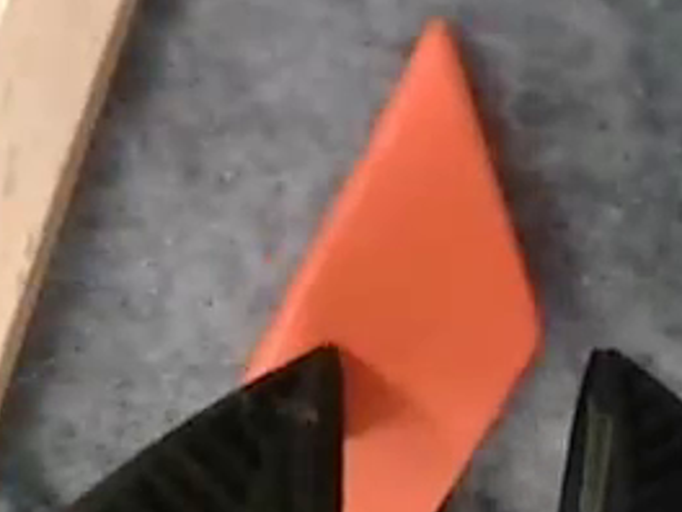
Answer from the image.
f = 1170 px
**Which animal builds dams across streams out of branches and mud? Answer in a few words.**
The beaver.

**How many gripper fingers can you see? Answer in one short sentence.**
I can see two gripper fingers.

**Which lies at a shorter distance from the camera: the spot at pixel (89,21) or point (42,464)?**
The spot at pixel (89,21)

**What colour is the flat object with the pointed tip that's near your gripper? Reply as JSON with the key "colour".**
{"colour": "orange"}

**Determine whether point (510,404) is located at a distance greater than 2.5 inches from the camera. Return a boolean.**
True

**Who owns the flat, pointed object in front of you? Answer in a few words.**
I can't tell from the photo.

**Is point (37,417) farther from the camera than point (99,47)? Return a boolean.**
True

